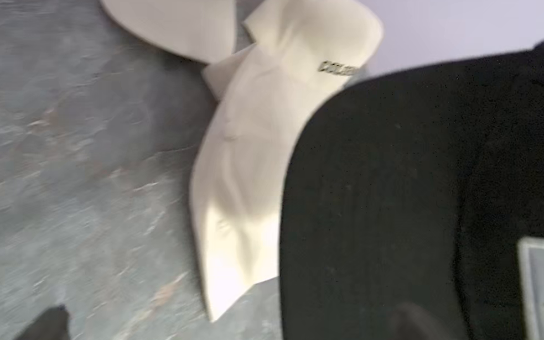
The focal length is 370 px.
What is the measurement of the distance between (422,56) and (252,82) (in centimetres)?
45.7

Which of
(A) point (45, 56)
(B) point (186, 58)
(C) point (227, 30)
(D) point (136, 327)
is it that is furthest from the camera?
(C) point (227, 30)

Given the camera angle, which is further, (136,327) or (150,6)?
(150,6)

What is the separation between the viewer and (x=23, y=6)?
25.4cm

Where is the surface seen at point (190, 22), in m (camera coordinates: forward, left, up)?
(0.358, 0.084, 0.141)

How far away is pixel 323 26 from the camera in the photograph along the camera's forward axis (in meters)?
0.464

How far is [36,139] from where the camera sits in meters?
0.252

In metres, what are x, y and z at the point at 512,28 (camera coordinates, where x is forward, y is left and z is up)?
(0.603, -0.361, 0.207)

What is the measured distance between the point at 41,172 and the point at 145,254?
10.5 centimetres

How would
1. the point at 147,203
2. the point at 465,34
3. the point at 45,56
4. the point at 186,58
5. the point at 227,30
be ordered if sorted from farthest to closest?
the point at 465,34, the point at 227,30, the point at 186,58, the point at 147,203, the point at 45,56

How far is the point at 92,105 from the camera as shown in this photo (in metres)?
0.288

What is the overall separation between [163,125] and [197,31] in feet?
0.332

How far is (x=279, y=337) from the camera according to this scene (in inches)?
16.37

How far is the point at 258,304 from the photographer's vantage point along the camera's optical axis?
400 millimetres

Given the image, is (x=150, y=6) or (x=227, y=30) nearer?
(x=150, y=6)

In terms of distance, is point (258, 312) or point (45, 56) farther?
point (258, 312)

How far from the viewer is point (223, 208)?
31.9 centimetres

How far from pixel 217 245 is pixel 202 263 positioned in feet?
0.068

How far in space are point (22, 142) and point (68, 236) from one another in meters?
0.071

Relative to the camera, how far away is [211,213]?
319 millimetres

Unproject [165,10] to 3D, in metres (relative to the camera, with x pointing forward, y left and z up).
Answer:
(0.337, 0.104, 0.146)

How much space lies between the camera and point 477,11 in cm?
61.9

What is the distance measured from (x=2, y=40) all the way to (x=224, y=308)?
27.9 centimetres
